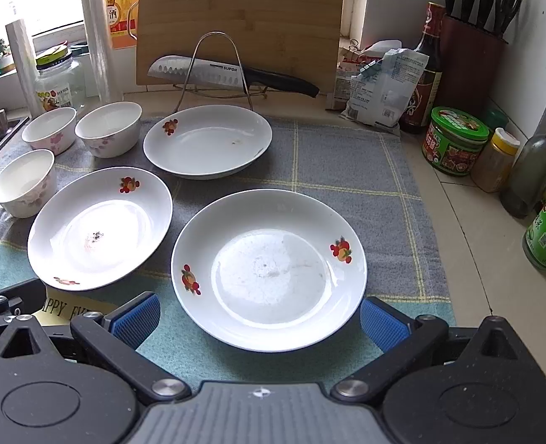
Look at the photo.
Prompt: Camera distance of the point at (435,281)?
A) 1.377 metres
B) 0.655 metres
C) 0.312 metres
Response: C

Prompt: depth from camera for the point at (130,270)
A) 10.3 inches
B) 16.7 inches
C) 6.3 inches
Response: A

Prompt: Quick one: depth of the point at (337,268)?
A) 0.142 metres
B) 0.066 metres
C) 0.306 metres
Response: C

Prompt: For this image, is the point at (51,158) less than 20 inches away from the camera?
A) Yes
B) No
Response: A

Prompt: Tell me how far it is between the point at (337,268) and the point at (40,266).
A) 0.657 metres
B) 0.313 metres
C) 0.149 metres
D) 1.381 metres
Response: B

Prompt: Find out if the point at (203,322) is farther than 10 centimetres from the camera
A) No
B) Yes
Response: B

